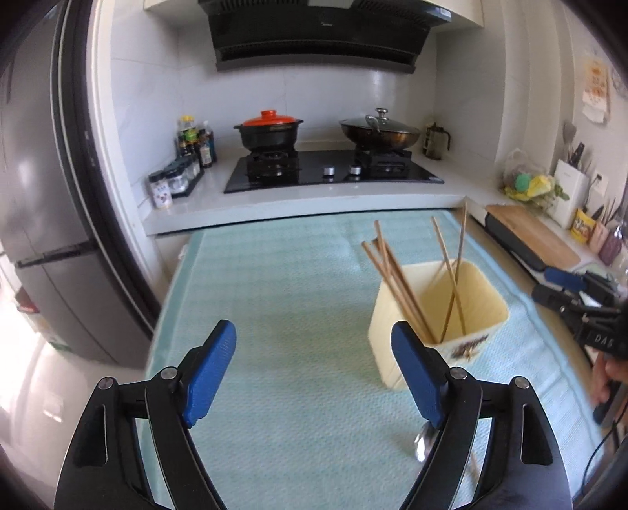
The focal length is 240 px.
estimated depth of the green mat at [274, 314] ... 407 millimetres
camera range to the spot at [413, 124] ... 1046 millimetres
the spot at [131, 175]/the spot at [374, 371] closer to camera ... the spot at [374, 371]
the cream utensil holder at [477, 314] depth ... 287 millimetres
measured depth of the spot at [125, 285] ... 615 millimetres
3D distance between the green mat at [274, 314] and the cream utensil holder at [477, 314] ... 328 millimetres
